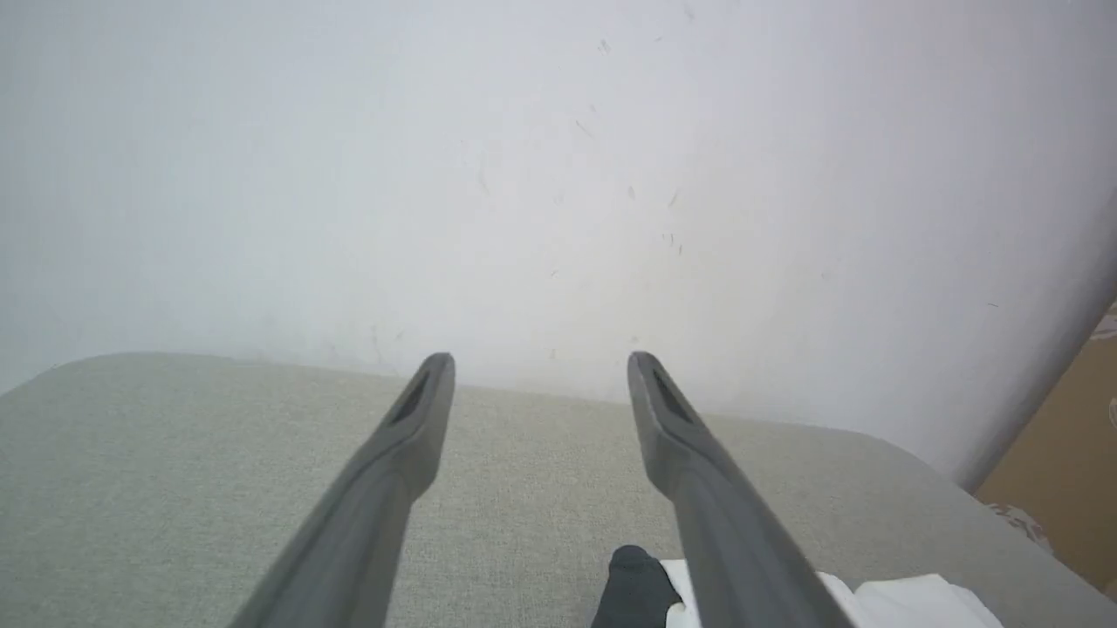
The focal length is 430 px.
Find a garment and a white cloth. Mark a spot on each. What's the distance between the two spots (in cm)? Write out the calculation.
Garment: at (638, 596), depth ≈ 23.8 cm
White cloth: at (913, 603), depth ≈ 28.7 cm
Offset in the image plane ≈ 21.0 cm
Depth offset = 28.7 - 23.8 = 4.9 cm
Total distance = sqrt(offset in the image plane^2 + depth offset^2) = sqrt(21.0^2 + 4.9^2) = 21.6 cm
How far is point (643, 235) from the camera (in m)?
0.62
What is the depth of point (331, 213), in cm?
55.0
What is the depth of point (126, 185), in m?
0.51
